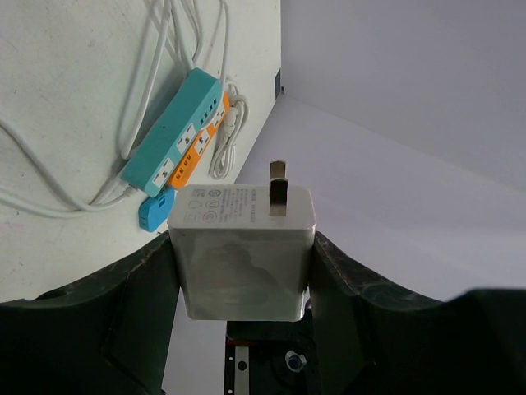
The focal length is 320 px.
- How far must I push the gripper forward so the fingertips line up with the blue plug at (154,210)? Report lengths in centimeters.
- 19.7 centimeters
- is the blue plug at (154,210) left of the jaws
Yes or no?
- Yes
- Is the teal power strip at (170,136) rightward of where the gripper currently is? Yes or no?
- No
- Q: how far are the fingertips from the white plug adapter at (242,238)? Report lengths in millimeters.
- 33 millimeters
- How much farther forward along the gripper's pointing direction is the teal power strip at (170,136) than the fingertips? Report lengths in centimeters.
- 20.1 centimeters
